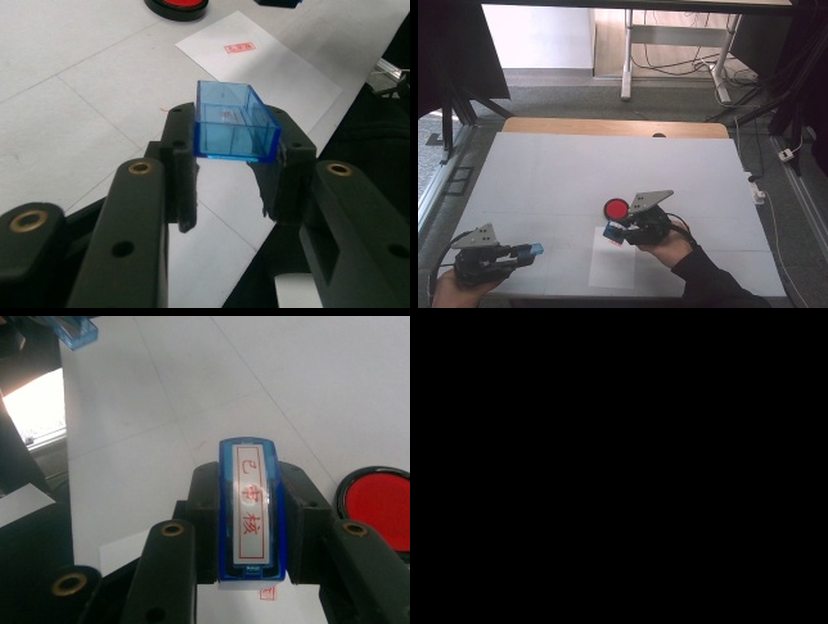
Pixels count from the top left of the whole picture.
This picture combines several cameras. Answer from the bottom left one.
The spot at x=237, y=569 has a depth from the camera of 0.08 meters.
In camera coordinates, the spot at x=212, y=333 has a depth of 0.34 meters.
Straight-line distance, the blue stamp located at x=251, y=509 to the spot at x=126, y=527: 0.15 meters.
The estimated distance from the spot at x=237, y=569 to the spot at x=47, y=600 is 0.05 meters.
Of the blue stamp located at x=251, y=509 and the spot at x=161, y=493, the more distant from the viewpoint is the spot at x=161, y=493.
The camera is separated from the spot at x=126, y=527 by 0.22 meters.
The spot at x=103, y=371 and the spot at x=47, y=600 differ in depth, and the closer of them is the spot at x=47, y=600.
